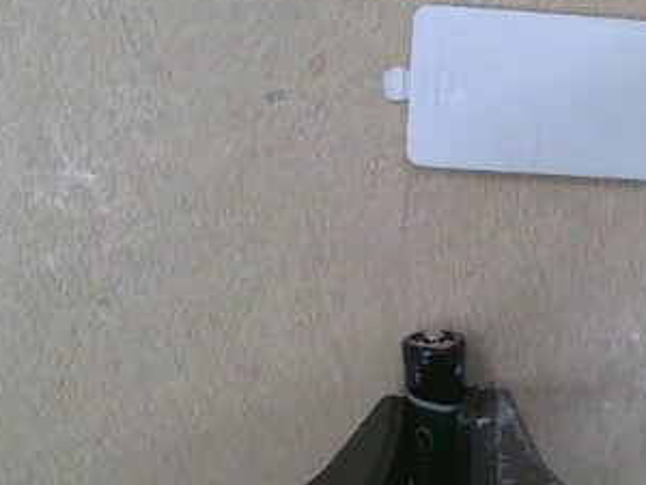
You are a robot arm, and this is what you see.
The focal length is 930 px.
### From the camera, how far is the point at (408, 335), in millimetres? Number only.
149

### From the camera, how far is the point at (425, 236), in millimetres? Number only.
145

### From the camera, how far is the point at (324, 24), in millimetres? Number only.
141

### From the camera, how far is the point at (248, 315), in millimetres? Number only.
151

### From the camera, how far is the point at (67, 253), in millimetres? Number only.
152

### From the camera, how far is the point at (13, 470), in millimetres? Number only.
161

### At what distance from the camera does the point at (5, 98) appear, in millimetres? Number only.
149

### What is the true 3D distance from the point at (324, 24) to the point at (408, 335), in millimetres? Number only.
50

